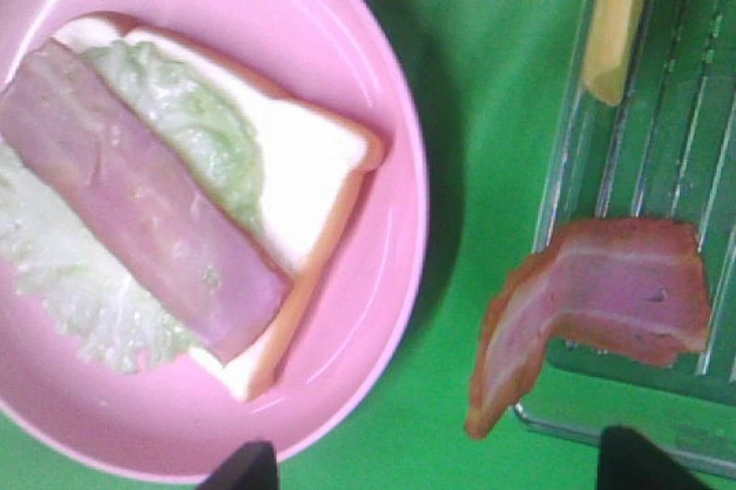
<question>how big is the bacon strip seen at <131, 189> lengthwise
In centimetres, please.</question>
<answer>About 12.6 cm.</answer>
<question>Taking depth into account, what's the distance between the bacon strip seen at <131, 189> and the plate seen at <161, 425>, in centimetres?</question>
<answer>About 9.6 cm.</answer>
